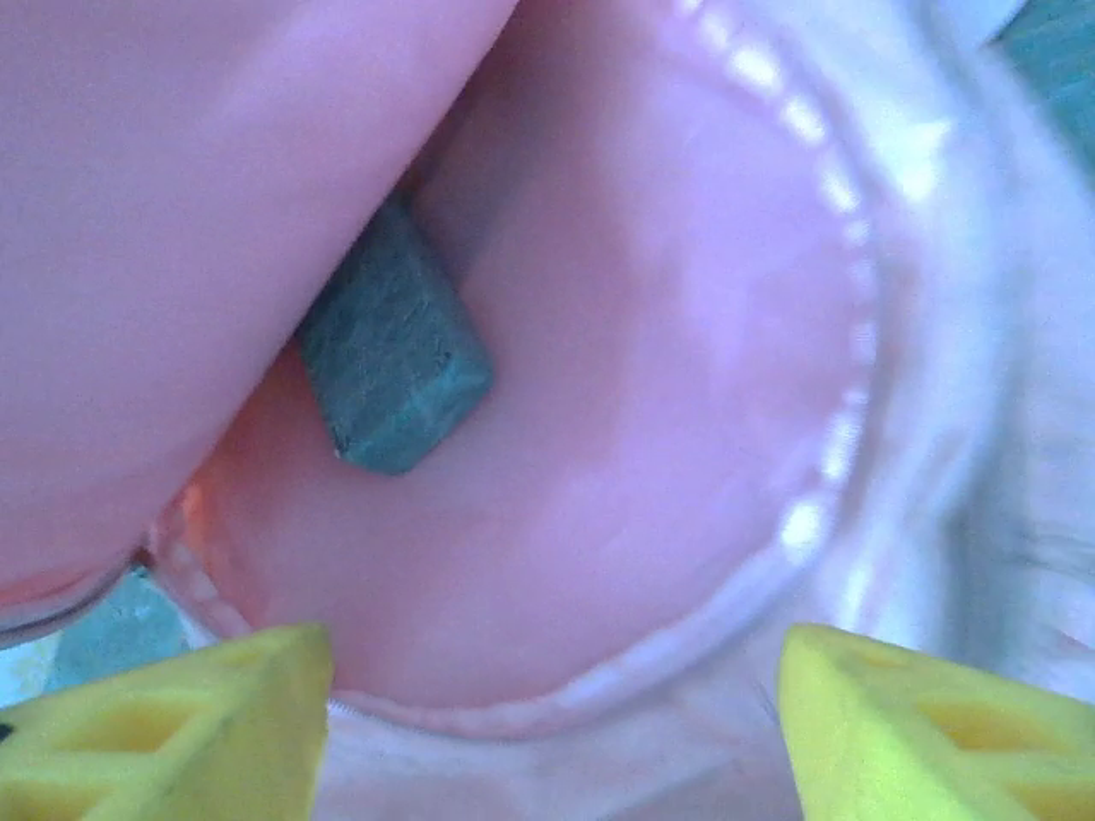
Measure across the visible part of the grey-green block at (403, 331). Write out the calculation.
True size: about 6.9 cm
Endpoints: (312, 384), (459, 300)
Size in pixels = sqrt((459 - 312)^2 + (384 - 300)^2) = 169 px
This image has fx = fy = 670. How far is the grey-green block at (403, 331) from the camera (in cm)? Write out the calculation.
Depth = focal length * true size / size in pixels = 670 * 6.9 / 169 = 27.4 cm
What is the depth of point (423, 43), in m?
0.21
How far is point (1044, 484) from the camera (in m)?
0.15
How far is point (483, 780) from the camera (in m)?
0.19
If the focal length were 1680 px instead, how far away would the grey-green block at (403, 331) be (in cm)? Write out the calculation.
Depth = focal length * true size / size in pixels = 1680 * 6.9 / 169 = 68.6 cm
